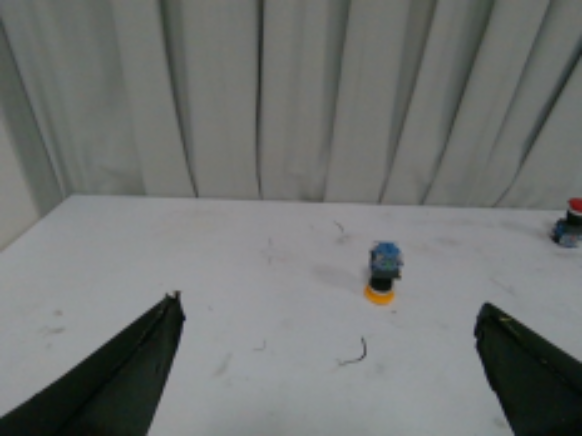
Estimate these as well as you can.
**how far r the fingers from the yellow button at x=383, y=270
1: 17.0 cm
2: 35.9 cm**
2

